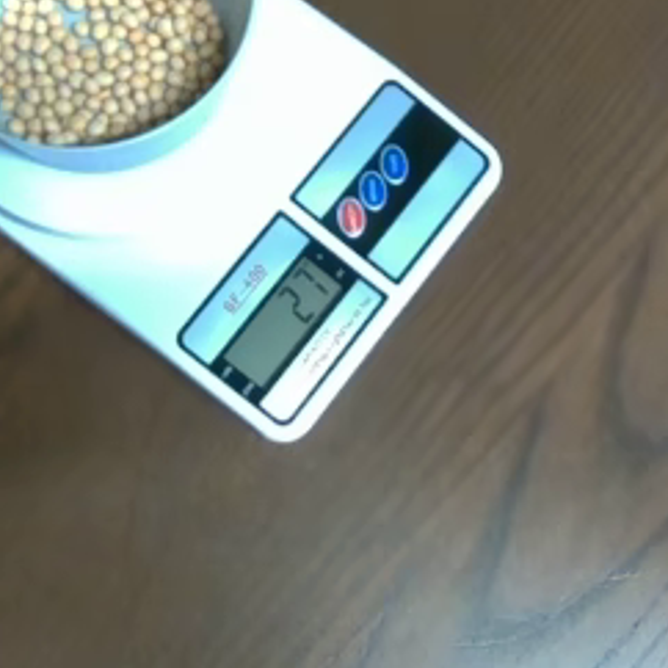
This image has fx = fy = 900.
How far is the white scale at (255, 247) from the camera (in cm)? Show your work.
True size ~ 15.2 cm
Opposite edges: (89, 297), (312, 9)
Size in the image = sqrt((312 - 89)**2 + (297 - 9)**2) = 364 px
Distance from the camera = focal length * true size / size in the image = 900 * 15.2 / 364 = 37.6 cm
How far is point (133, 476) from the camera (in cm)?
36.0
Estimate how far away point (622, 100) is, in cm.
39.7
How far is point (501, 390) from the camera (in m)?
0.371
